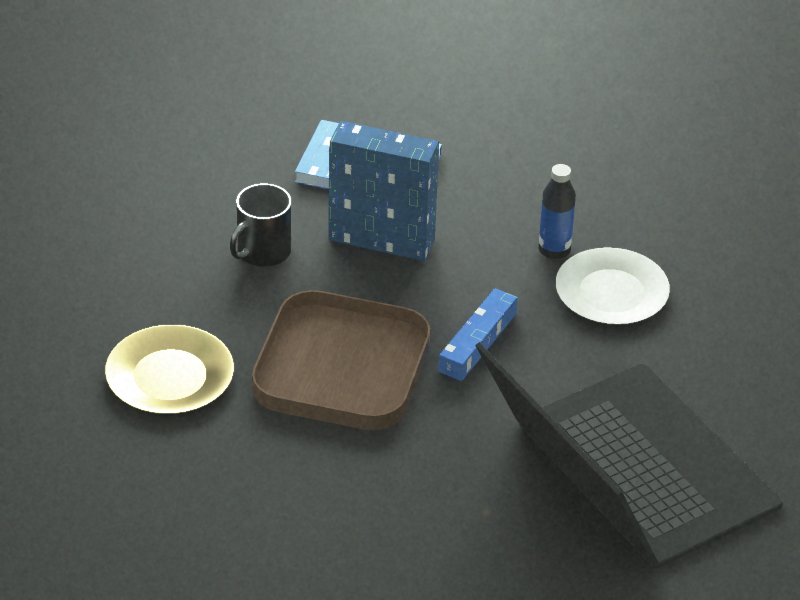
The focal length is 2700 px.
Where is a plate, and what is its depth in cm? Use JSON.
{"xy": [612, 285], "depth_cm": 429.1}
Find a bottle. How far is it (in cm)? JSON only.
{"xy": [557, 214], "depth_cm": 427.8}
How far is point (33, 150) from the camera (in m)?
4.511
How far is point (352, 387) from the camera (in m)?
4.105
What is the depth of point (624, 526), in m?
3.827
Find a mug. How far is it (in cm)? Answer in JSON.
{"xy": [262, 225], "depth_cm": 425.1}
